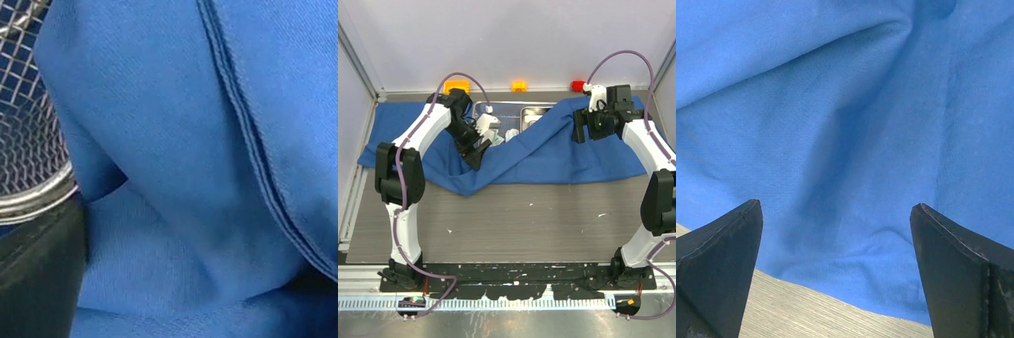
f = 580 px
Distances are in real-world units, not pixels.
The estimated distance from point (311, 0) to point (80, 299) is 9.3 cm.
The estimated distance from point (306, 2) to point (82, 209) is 7.2 cm.
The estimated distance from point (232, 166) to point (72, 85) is 4.0 cm.
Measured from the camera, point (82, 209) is 14.6 cm away.
